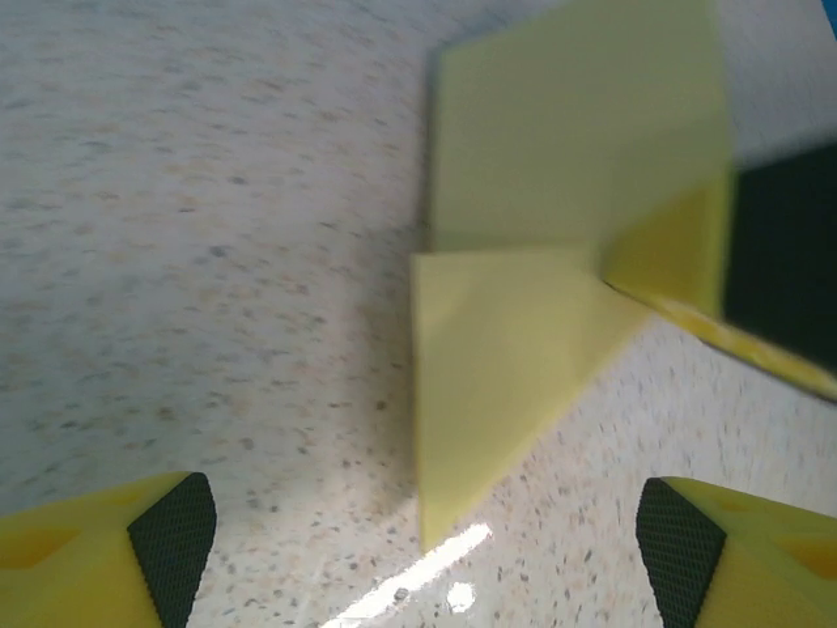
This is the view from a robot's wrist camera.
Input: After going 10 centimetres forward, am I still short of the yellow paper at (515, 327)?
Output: No.
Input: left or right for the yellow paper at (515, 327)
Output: Right.
